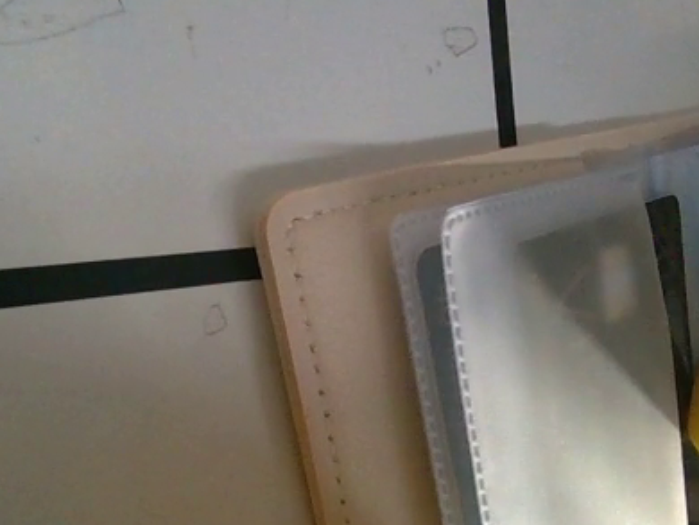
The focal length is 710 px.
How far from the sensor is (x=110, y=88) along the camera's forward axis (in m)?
0.080

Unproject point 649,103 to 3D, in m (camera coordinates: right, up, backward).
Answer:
(0.056, 0.029, -0.133)

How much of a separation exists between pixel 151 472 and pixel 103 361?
0.046 ft

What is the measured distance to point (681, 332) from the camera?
128 millimetres

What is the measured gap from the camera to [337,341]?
9.2 centimetres

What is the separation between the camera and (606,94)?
126 mm

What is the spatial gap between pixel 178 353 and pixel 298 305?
1.6cm

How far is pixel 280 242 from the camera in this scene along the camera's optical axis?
88 mm

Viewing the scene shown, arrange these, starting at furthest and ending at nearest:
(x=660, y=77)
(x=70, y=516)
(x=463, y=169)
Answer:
(x=660, y=77), (x=463, y=169), (x=70, y=516)

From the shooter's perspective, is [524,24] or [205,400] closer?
[205,400]

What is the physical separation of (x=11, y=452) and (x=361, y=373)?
0.043m

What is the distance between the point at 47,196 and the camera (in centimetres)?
7.6

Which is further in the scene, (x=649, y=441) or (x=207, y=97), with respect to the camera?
(x=649, y=441)

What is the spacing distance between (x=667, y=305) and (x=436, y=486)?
0.191 feet

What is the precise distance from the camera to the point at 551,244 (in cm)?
11.0

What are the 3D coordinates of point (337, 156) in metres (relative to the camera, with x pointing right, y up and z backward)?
(-0.002, 0.014, -0.096)

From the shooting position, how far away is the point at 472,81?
4.29 inches
